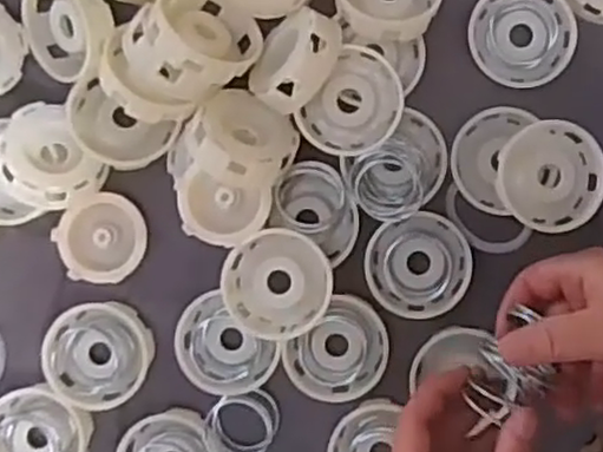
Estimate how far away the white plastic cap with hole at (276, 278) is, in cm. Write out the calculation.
Edges: (280, 228), (281, 343)
True span: about 6.6 cm
Span in the image = sqrt((281 - 280)^2 + (343 - 228)^2) = 115 px
Focal length: about 780 px
Distance = focal length * true span / span in the image = 780 * 6.6 / 115 = 44.8 cm
